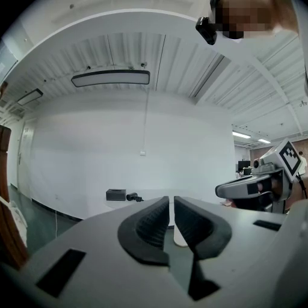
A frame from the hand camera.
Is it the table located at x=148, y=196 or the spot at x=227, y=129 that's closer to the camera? The table located at x=148, y=196
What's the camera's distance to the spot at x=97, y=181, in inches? 53.0 inches
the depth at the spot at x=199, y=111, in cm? 160.6 centimeters
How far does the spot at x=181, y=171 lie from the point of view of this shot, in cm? 143.4 centimeters
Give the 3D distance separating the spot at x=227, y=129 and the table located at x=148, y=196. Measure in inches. 83.5 inches
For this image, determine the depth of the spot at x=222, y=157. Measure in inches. 59.8 inches
